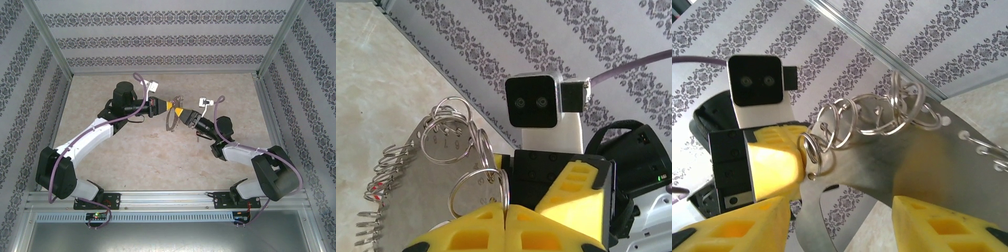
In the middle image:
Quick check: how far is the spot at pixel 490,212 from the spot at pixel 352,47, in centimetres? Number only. 55.0
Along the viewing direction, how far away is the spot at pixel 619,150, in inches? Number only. 9.2
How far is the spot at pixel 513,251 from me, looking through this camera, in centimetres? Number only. 6.1
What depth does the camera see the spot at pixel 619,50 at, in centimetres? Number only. 58.8
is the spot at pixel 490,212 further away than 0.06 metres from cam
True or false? True.
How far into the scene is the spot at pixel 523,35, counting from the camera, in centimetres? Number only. 64.3
